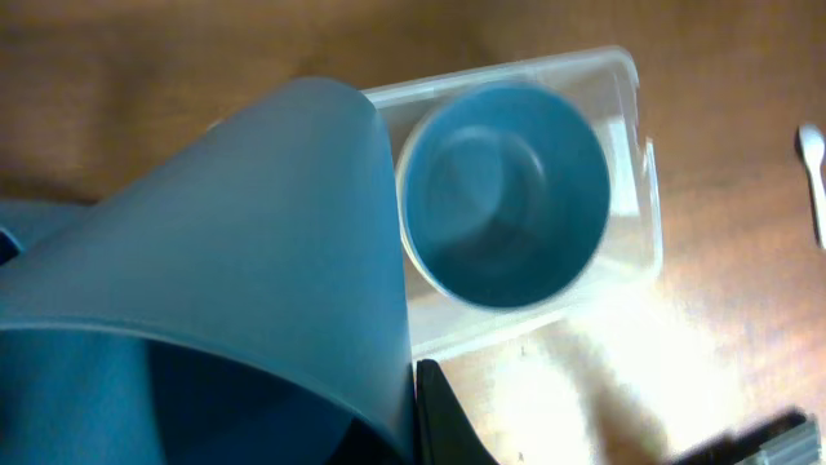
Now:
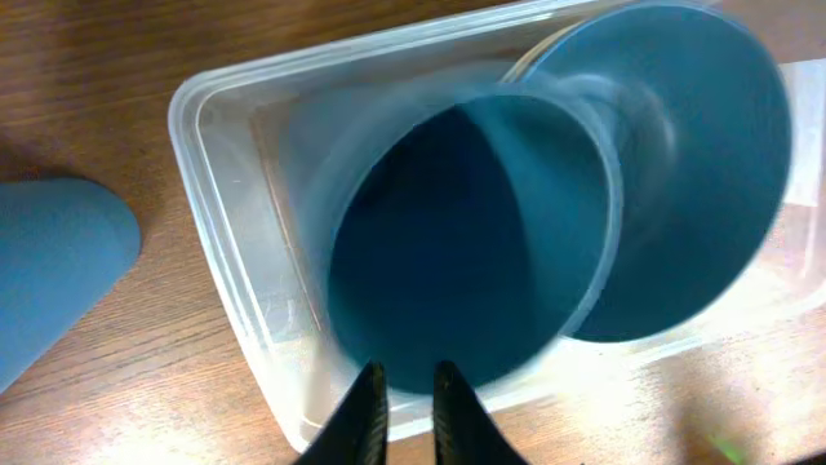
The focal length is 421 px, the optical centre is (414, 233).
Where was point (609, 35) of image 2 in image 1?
[484, 102]
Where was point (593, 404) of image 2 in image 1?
[519, 396]
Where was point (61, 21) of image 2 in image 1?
[105, 95]
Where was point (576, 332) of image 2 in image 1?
[481, 303]
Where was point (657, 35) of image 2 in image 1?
[514, 102]
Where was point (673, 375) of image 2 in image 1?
[581, 368]
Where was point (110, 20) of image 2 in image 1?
[141, 94]
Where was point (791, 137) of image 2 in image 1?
[604, 163]
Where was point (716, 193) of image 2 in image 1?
[572, 205]
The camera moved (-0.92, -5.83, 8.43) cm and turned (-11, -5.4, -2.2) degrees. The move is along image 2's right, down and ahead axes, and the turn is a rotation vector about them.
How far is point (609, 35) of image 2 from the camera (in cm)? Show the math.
Same point in image 1: (484, 102)
Lens distortion: small
With the camera's turn undone = (484, 102) rotated by (11, 5.4, 2.2) degrees = (541, 6)
Shift in x = 541 - 609 = -68 px
Pixels from centre = 541 - 414 = 127 px
Depth = (focal length * move right - pixels from centre * move ahead) / shift = (421 * (-0.92) - 127 * 8.43) / (-68) = (-387.32 - 1070.61) / (-68) = -1457.93 / (-68) = 21.4 cm
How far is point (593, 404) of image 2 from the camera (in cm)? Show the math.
Same point in image 1: (519, 396)
Lens distortion: small
With the camera's turn undone = (519, 396) rotated by (11, 5.4, 2.2) degrees = (551, 316)
Shift in y = 316 - 404 = -88 px
Pixels from centre = 316 - 233 = 83 px
Depth = (focal length * move down - pixels from centre * move ahead) / shift = (421 * (-5.83) - 83 * 8.43) / (-88) = (-2454.43 - 699.69) / (-88) = -3154.12 / (-88) = 35.8 cm
